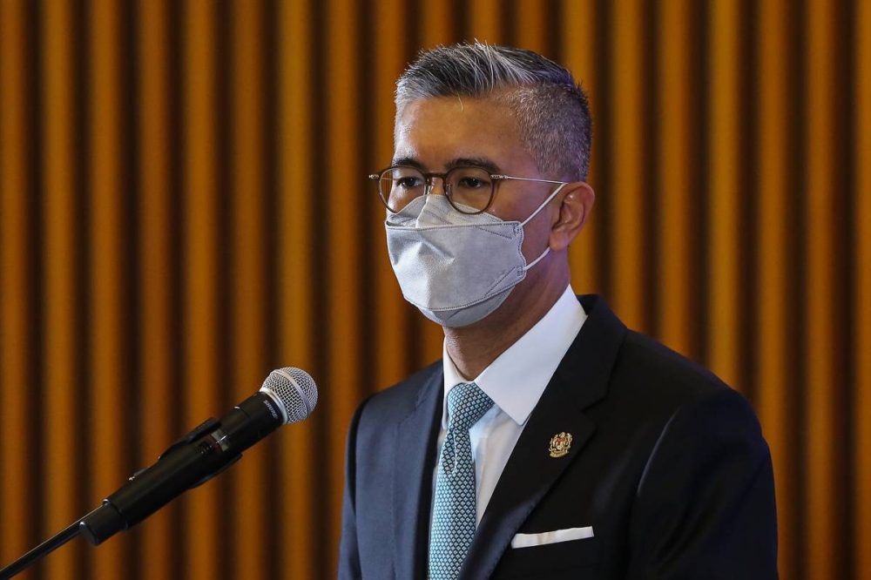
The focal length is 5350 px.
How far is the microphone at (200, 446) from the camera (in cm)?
474.2
